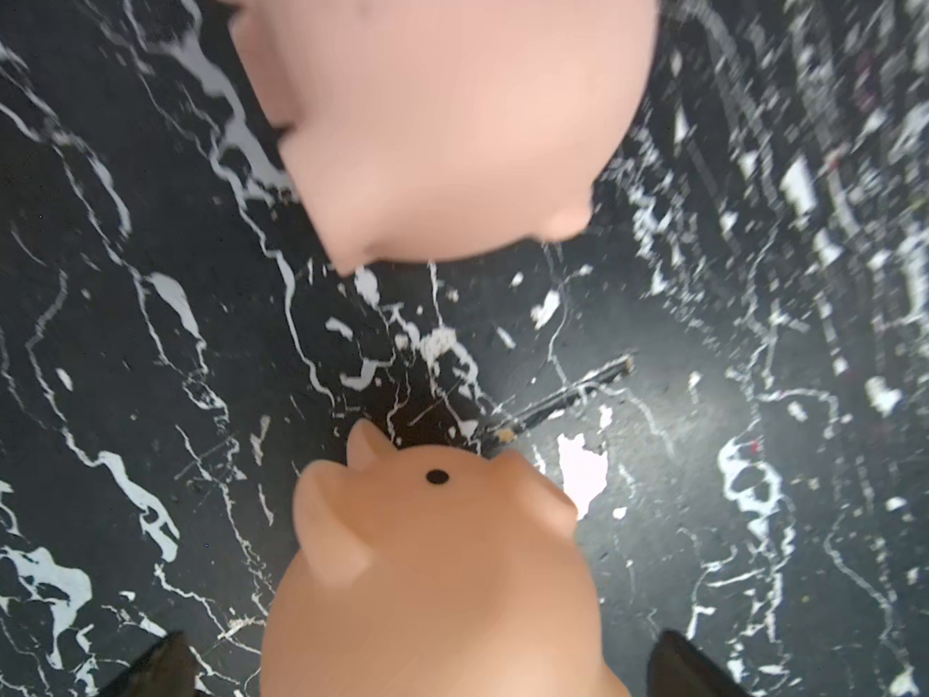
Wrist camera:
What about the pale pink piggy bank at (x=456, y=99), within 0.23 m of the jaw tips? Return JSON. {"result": true}
